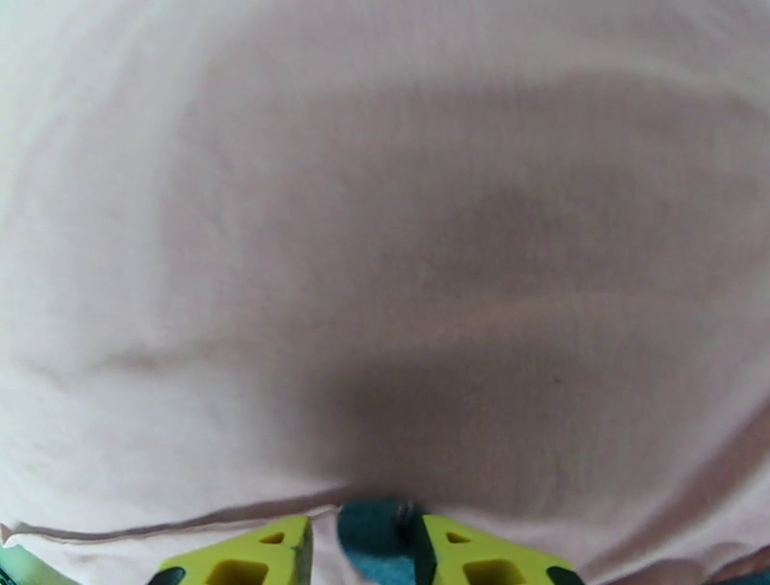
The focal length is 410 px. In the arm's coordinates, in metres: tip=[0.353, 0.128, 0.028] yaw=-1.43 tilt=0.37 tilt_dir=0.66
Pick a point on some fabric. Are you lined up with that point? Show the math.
Fabric: pixel (332, 250)
Going straight down, the gripper lands at: (389, 497)
Offset right in the picture ≈ -0.014 m
Offset up in the picture ≈ 0.064 m
Picture right, in the arm's axes = (cos(yaw), sin(yaw)) = (cos(-1.43), sin(-1.43)) = (0.140, -0.990)
Picture up, in the arm's axes = (-sin(yaw), cos(yaw)) = (0.990, 0.140)
Move = offset right × picture right + offset up × picture up = -0.014 × (0.140, -0.990) + 0.064 × (0.990, 0.140) = (0.061, 0.023) m
New position = tip + move = (0.353, 0.128) + (0.061, 0.023) = (0.414, 0.151) m
Distance to move = √(0.061² + 0.023²) = 0.065 m
Lined up (within 0.02 m)? 0.065 ≥ 0.02, so no
